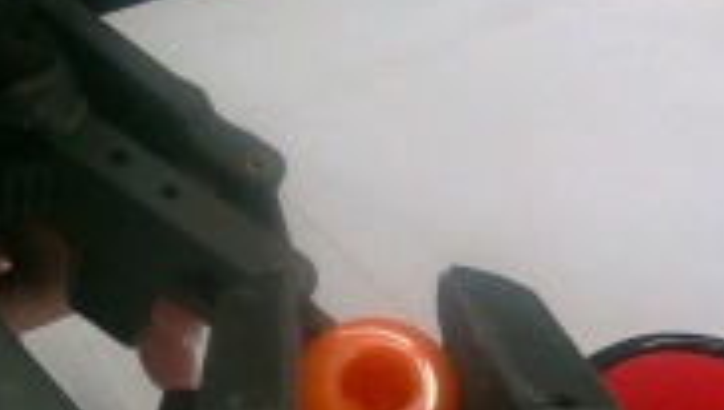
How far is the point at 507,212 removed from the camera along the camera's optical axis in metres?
0.316

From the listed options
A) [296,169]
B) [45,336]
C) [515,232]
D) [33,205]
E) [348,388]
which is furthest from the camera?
[296,169]

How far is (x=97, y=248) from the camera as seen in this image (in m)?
0.147

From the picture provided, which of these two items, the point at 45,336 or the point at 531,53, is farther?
the point at 531,53

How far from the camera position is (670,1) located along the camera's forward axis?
1.461 feet

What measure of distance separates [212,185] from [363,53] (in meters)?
0.286

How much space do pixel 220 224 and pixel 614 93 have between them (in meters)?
0.276

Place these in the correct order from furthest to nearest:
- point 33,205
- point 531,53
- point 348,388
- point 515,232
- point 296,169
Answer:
point 531,53, point 296,169, point 515,232, point 33,205, point 348,388

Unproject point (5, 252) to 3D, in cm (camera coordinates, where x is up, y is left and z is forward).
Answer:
(-0.9, 6.9, 16.2)

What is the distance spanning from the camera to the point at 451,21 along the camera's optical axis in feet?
1.465

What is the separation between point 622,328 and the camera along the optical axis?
0.263 meters

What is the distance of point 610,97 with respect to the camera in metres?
0.375

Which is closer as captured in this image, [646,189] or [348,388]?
[348,388]

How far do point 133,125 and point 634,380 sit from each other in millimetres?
149

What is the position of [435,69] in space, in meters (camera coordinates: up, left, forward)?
(0.061, -0.033, 0.408)

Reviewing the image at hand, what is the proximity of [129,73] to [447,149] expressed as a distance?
0.713 feet

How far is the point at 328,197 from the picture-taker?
1.090 feet

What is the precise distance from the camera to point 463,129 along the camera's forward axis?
365 mm

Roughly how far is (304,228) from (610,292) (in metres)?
0.109

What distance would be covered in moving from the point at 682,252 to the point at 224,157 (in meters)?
0.192

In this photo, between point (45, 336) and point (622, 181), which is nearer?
point (45, 336)

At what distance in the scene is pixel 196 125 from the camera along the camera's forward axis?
0.150 metres

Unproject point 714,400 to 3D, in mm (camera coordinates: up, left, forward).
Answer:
(-50, -89, 222)
